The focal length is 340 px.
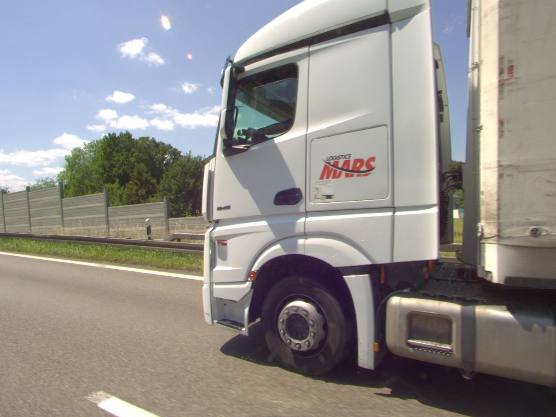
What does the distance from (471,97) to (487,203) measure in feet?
5.33

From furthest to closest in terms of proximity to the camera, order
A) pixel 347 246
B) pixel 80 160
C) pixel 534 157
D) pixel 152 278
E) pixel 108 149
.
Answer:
1. pixel 80 160
2. pixel 108 149
3. pixel 152 278
4. pixel 347 246
5. pixel 534 157

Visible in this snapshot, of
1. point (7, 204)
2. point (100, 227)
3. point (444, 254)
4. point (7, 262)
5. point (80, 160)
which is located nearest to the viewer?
point (444, 254)

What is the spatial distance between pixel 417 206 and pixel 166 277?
7.07 m

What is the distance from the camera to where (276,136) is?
345 centimetres

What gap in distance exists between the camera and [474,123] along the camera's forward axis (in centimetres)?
253

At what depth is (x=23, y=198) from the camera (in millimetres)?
20271

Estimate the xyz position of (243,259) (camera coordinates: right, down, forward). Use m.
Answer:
(-0.36, 0.51, 3.53)

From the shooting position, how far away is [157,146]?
6150cm

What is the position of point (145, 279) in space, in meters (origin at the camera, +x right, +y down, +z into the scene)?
(-3.18, 1.64, 8.11)

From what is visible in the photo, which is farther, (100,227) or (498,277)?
(100,227)

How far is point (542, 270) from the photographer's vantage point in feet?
7.58

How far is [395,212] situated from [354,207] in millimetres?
350

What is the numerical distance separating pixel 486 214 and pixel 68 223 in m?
18.9

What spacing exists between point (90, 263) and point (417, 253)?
10906 millimetres

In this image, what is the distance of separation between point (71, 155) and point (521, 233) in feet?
270

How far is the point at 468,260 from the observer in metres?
2.50

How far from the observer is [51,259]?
39.0ft

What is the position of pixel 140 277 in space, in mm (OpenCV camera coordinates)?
(-3424, 1664, 8426)

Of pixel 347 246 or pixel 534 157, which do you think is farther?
pixel 347 246

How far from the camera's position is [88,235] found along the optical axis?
13.3 meters

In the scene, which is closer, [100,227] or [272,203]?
[272,203]

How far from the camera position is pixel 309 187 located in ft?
10.5
